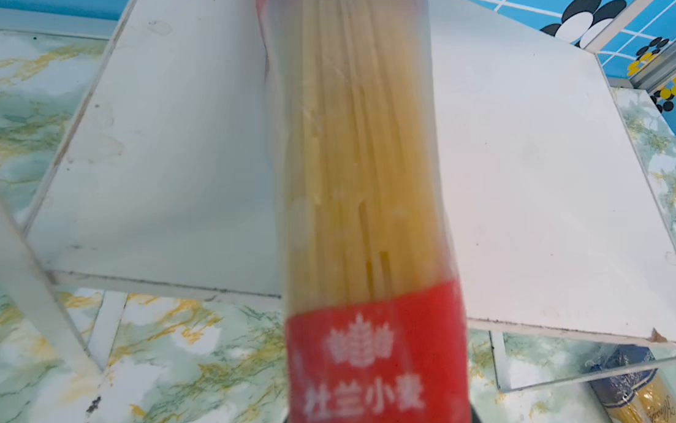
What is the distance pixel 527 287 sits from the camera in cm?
17.2

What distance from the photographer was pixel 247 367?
0.282 meters

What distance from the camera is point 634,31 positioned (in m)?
0.562

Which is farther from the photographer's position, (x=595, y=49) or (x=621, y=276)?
(x=595, y=49)

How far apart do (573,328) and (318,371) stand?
5.98 inches

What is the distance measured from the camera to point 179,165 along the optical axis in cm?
14.3

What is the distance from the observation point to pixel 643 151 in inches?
21.74

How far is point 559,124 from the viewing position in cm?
22.7

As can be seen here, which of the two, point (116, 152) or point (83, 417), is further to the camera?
point (83, 417)

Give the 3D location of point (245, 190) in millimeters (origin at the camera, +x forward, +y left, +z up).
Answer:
(147, 31, 8)

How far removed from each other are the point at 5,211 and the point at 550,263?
0.187m

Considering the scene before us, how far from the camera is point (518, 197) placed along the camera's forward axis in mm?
191

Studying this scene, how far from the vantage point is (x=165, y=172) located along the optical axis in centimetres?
14.0

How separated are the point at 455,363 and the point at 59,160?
12.6cm

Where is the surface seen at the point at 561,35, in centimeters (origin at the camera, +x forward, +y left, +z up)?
(53.8, -32.1, 23.5)

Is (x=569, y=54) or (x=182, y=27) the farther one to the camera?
(x=569, y=54)

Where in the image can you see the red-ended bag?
[363,139]

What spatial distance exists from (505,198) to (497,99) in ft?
0.200
